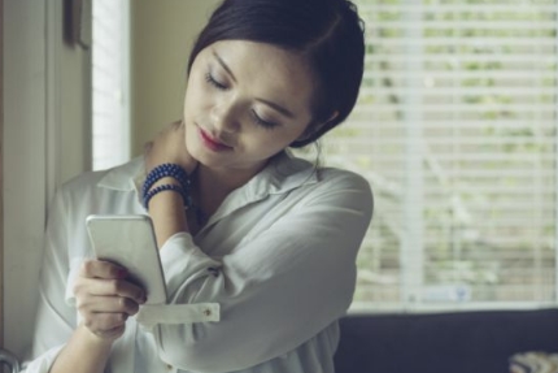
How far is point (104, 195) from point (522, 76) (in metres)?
2.35

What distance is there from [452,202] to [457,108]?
0.30 meters

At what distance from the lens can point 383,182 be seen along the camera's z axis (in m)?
3.53

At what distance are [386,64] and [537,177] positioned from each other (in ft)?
2.00

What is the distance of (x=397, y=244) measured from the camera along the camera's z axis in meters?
3.54

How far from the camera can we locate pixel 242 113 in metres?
1.36

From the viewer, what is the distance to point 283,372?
1.38 m

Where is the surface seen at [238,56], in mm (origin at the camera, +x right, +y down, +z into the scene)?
(-50, -159, 1357)

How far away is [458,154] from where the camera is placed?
11.6 ft

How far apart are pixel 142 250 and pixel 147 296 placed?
7cm

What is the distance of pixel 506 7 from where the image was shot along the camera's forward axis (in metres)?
3.54

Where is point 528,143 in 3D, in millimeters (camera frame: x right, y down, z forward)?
(799, -137, 3571)

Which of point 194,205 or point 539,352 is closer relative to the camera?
point 194,205

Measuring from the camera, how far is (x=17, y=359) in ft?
5.26

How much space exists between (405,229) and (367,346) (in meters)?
0.46

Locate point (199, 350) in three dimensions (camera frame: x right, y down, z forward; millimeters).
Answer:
(-90, 184, 1245)

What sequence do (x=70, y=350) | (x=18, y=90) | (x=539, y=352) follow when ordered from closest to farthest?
(x=70, y=350)
(x=18, y=90)
(x=539, y=352)

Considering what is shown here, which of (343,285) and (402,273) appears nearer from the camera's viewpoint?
(343,285)

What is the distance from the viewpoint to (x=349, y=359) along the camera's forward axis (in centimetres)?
323

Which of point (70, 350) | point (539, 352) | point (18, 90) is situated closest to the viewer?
point (70, 350)

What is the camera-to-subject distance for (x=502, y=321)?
10.9 ft

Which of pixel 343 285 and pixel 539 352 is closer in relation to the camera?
pixel 343 285

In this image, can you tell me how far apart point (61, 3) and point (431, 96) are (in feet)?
6.51
